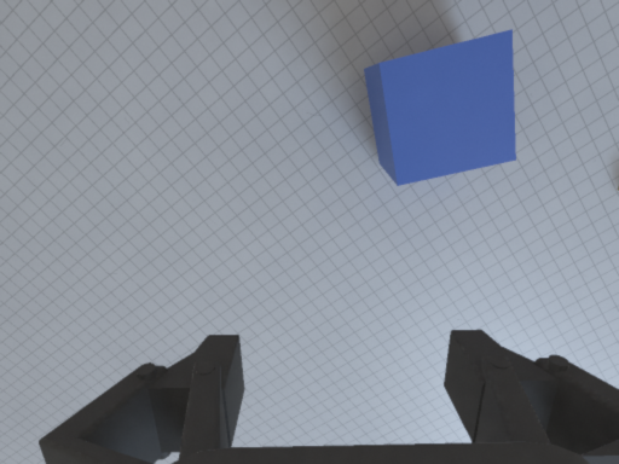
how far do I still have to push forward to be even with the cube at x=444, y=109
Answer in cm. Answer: 5 cm
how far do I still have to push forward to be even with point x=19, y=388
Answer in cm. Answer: 11 cm
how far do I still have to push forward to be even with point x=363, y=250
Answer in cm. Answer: 10 cm
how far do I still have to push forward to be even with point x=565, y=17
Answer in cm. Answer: 10 cm
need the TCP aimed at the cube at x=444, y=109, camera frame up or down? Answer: up
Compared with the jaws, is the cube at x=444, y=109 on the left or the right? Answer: right
